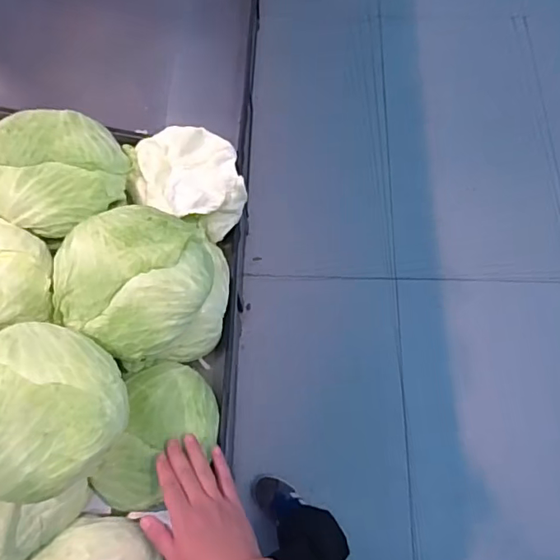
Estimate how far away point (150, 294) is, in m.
0.618
